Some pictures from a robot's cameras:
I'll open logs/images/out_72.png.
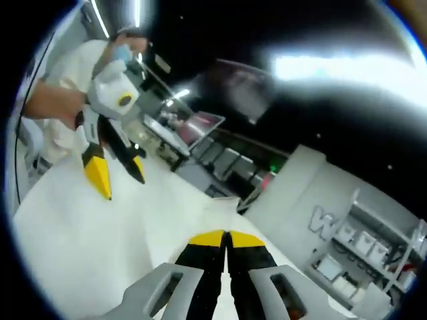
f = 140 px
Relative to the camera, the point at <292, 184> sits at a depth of 2.6 m.
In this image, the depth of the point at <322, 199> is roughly 2.3 m.
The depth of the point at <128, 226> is 0.2 m.
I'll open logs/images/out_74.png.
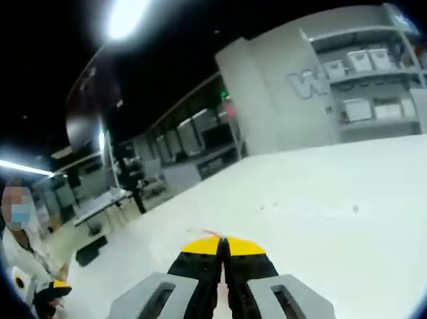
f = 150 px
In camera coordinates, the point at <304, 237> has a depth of 0.2 m.
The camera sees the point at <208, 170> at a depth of 2.3 m.
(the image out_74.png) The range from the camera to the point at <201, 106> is 3.7 m.
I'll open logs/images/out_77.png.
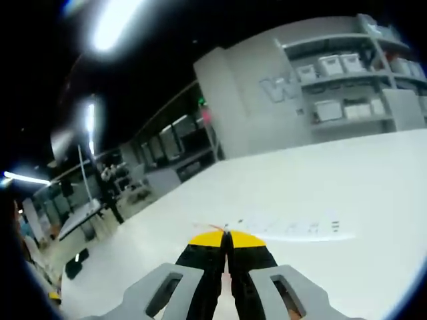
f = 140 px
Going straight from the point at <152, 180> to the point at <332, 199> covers 2.6 m.
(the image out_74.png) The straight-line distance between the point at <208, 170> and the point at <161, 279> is 2.2 m.
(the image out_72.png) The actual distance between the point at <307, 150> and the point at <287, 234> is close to 1.9 m.
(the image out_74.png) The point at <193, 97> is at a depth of 3.7 m.
